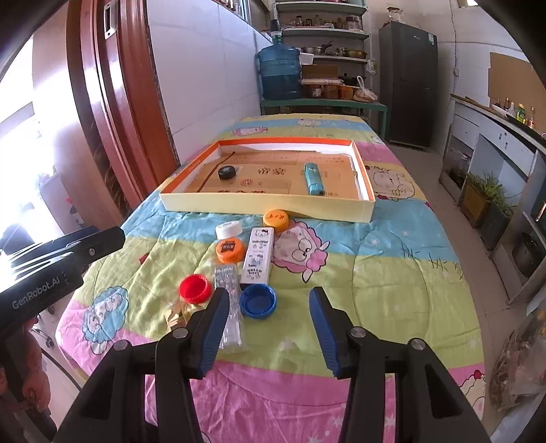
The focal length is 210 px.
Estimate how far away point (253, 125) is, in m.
0.66
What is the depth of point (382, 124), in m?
1.08
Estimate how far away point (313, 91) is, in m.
1.08
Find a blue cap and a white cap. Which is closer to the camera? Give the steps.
Blue cap: at (257, 301), depth ≈ 17.8 cm
White cap: at (228, 230), depth ≈ 22.9 cm
Comparison: 17.8 < 22.9
Closer: blue cap
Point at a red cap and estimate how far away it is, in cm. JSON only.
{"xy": [195, 289], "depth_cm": 19.2}
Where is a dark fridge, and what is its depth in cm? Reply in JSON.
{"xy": [408, 85], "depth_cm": 136.9}
